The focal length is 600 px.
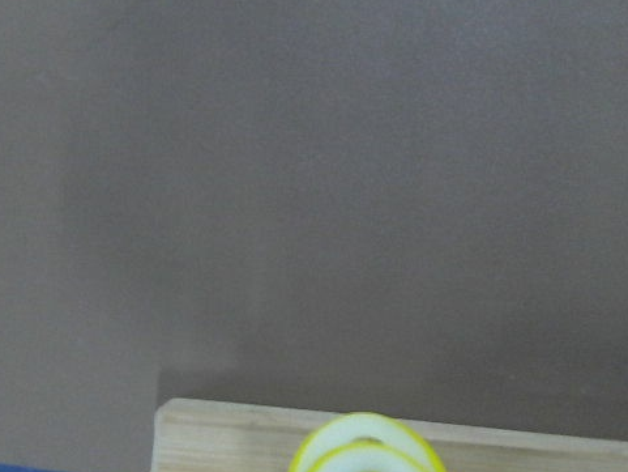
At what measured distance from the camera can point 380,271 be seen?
20.9 centimetres

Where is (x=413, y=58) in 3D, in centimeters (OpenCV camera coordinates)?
(3.5, -6.2, 21.3)

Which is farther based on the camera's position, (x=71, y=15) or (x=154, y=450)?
(x=71, y=15)

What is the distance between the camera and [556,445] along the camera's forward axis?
0.190 m

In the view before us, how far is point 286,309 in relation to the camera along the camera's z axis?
0.690 ft

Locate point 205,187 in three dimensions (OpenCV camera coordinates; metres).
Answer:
(-0.038, -0.017, 0.214)

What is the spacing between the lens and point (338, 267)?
21.0cm

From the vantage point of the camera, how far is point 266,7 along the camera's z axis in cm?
21.6

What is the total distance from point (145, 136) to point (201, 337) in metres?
0.074

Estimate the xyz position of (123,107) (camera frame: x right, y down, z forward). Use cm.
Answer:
(-6.8, -4.5, 21.7)

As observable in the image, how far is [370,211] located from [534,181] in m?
0.057

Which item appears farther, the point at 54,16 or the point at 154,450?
the point at 54,16

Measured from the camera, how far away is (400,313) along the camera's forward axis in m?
0.208

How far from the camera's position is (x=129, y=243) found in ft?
0.703

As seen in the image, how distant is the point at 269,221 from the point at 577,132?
0.363 ft

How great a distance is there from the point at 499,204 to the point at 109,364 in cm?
14.7

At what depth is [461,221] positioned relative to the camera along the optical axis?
0.685 ft

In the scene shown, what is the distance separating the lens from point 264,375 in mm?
209

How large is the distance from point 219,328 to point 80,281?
0.173 feet

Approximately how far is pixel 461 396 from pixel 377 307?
0.137ft
